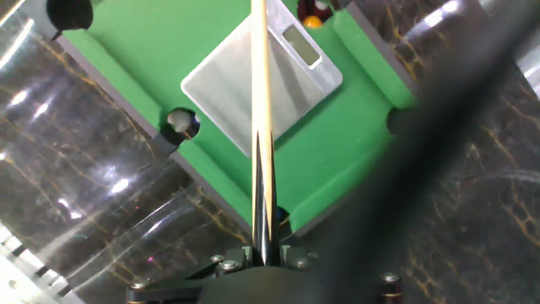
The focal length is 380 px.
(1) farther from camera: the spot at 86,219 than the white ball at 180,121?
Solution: Yes
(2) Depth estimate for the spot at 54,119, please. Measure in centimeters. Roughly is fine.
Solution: Seen from the camera, the spot at 54,119 lies at a depth of 45 centimeters.
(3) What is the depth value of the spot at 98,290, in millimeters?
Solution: The spot at 98,290 lies at roughly 510 millimeters from the camera.
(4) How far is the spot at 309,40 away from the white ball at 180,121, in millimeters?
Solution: A string stretched from the spot at 309,40 to the white ball at 180,121 would measure 161 millimeters.
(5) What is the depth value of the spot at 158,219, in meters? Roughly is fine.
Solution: From where the picture was taken, the spot at 158,219 is about 0.48 meters away.
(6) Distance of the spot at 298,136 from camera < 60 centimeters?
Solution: Yes
